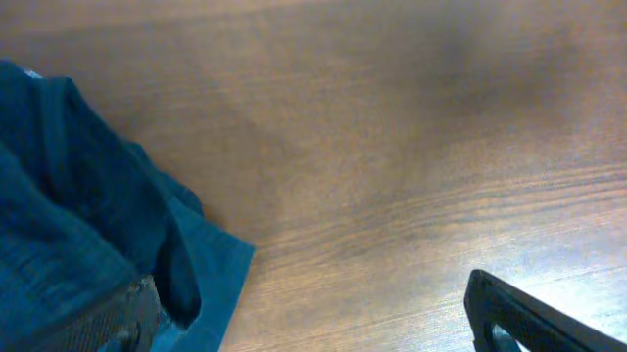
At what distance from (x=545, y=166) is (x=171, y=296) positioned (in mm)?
371

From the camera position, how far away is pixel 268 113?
31.9 cm

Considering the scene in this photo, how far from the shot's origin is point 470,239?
312mm

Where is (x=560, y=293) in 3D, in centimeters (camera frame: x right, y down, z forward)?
(24.2, 11.5, 30.9)

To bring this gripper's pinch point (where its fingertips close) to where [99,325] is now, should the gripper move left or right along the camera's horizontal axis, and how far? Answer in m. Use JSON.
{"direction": "left", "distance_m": 0.047}

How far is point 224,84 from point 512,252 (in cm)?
33.3

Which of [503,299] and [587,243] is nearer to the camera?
[503,299]

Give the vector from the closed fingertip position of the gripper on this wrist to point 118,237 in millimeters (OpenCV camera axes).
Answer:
(-122, 4, 101)

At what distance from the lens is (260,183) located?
30.4 cm

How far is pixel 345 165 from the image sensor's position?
0.32 meters

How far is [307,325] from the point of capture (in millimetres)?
282

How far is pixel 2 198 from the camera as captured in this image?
162 mm

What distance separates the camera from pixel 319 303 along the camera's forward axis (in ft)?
0.94

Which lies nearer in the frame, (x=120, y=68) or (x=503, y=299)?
(x=503, y=299)

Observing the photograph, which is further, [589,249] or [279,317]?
[589,249]

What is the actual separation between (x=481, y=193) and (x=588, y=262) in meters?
0.13

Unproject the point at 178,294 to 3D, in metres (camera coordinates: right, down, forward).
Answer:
(-0.080, 0.070, 0.186)

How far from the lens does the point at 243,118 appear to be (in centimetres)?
31.5

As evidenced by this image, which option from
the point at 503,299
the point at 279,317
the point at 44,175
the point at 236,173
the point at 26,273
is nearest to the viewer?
the point at 503,299

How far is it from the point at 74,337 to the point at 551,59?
0.47m

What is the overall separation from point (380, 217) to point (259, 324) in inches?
5.79

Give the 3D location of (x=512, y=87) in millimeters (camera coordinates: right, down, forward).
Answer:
(220, -100, 351)

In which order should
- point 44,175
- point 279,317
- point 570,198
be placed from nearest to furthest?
point 44,175
point 279,317
point 570,198

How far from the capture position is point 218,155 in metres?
0.31

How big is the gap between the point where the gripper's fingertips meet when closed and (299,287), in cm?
20.4

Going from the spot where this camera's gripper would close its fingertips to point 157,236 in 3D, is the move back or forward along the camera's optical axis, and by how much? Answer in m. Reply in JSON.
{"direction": "forward", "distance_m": 0.109}

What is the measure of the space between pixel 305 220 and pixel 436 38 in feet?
0.82
